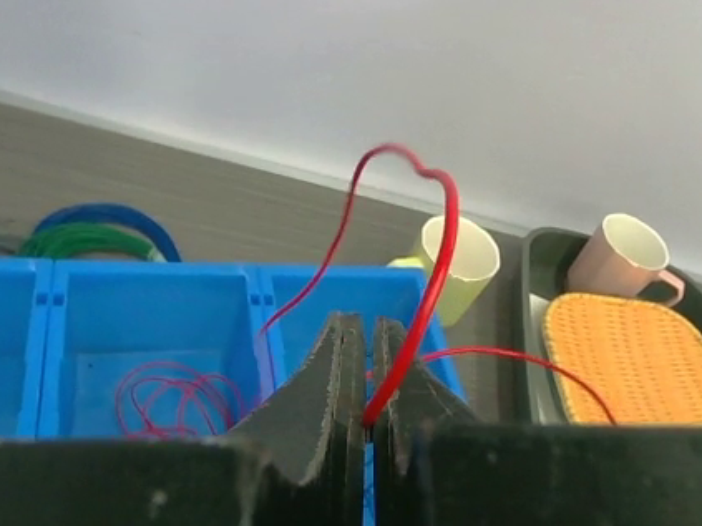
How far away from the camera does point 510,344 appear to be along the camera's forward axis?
2.338 feet

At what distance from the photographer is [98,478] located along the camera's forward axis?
0.033m

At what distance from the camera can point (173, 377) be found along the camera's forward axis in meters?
0.575

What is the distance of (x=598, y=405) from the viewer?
23.82 inches

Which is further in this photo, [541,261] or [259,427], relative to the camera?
[541,261]

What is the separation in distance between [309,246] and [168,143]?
215 mm

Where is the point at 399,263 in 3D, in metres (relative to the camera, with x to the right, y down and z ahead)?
(0.045, 0.000, 0.607)

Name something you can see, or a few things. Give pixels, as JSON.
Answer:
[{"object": "red cable", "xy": [448, 219]}]

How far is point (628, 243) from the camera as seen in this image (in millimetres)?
732

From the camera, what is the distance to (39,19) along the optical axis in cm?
70.2

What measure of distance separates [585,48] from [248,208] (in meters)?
0.406

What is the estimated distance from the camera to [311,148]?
80.4 cm

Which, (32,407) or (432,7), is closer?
(32,407)

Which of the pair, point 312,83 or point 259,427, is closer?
point 259,427

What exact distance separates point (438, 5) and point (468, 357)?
366 mm

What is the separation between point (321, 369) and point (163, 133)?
73.4 centimetres

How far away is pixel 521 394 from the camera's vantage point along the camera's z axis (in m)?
0.632

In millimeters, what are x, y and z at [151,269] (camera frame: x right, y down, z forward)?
(-152, 5, 508)
